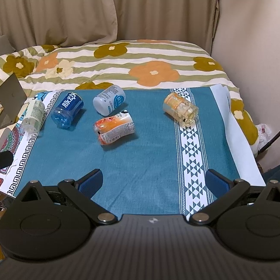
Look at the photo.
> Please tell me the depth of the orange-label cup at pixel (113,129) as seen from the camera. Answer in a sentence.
The scene depth at the orange-label cup at pixel (113,129) is 34.4 cm.
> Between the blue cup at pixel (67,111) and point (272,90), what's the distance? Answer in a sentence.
Taking depth into account, the blue cup at pixel (67,111) and point (272,90) are 92.1 cm apart.
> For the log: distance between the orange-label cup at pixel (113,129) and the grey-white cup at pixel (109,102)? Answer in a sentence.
The estimated distance from the grey-white cup at pixel (109,102) to the orange-label cup at pixel (113,129) is 9.4 cm.
